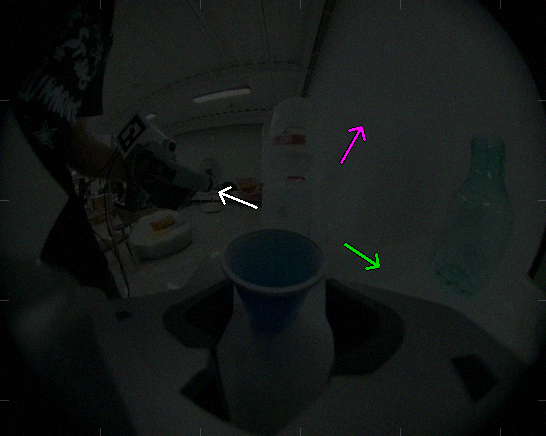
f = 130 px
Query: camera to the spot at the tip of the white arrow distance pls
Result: 3.97 metres
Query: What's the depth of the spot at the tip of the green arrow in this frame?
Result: 0.16 metres
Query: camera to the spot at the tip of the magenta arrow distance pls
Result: 0.56 metres
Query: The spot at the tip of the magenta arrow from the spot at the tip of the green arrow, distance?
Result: 0.76 metres
